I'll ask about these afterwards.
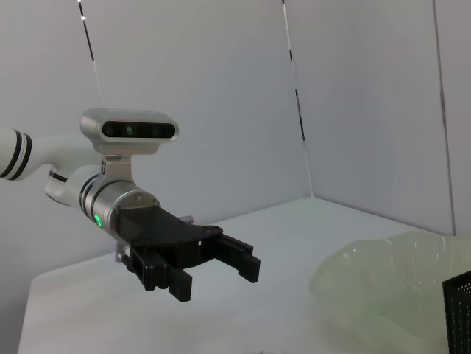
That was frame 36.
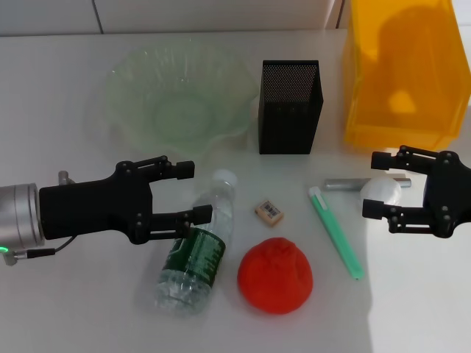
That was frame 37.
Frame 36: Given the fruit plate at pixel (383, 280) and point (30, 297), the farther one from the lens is point (30, 297).
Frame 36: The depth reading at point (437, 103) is 62.4 cm.
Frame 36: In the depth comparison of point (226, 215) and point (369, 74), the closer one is point (369, 74).
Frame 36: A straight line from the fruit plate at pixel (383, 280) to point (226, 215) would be 48.8 cm long.
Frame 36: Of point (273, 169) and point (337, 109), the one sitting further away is point (273, 169).
